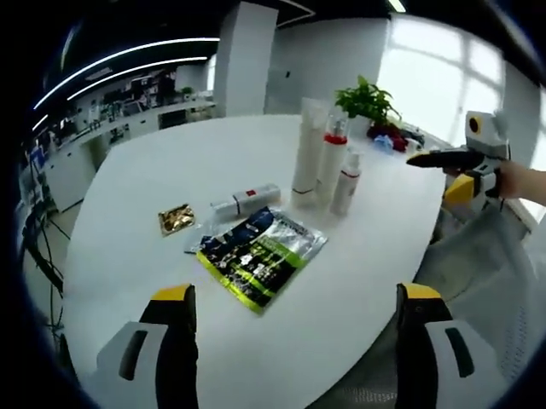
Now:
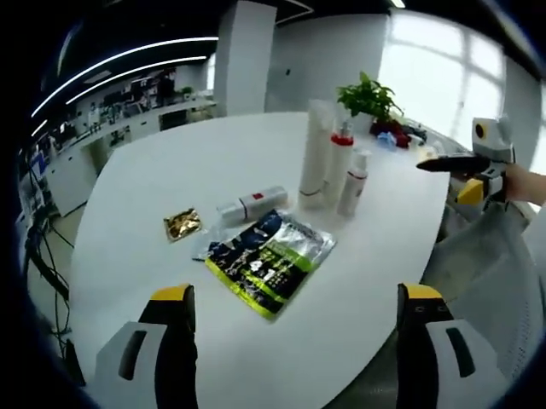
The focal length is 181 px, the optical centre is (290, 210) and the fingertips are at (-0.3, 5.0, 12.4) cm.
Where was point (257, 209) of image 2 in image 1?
[250, 206]
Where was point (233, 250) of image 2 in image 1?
[224, 244]
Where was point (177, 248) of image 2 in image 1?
[171, 241]
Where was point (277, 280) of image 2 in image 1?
[266, 274]
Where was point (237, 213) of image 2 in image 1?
[230, 209]
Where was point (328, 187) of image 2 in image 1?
[320, 186]
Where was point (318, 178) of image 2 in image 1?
[311, 177]
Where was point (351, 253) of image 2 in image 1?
[342, 251]
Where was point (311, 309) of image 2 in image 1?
[300, 304]
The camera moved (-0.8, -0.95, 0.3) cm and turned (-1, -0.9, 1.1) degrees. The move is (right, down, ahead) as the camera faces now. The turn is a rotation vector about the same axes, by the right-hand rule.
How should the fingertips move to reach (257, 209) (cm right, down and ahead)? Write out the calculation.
Match in image 1: (250, 206)
Lens distortion: small
Corrected for the turn = (250, 206) rotated by (1, 0.9, -1.1) degrees = (253, 204)
Disparity in y = 204 - 209 = -5 px, too small to triangulate
Depth by eye ≈ 28.8 cm
Right of the camera = (x - centre x) · depth / focal length = (257 - 290) · 28.8 / 181 = -5.3 cm
Down from the camera = (y - centre y) · depth / focal length = (209 - 210) · 28.8 / 181 = -0.2 cm
From the fingertips = (right, down, depth) - fingertips = (-5.3, -0.2, 28.8) - (-0.3, 5.0, 12.4) = (-5.0, -5.2, 16.4) cm
Between the fingers? no
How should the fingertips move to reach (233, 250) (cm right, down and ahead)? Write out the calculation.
Match in image 1: (224, 244)
Lens distortion: small
Corrected for the turn = (224, 244) rotated by (1, 0.9, -1.1) degrees = (228, 242)
Disparity in y = 242 - 250 = -8 px, too small to triangulate
Depth by eye ≈ 23.7 cm
Right of the camera ≈ -7.9 cm
Down from the camera ≈ 5.5 cm
From the fingertips = (right, down, depth) - fingertips = (-7.9, 5.5, 23.7) - (-0.3, 5.0, 12.4) = (-7.6, 0.5, 11.3) cm
Between the fingers? no
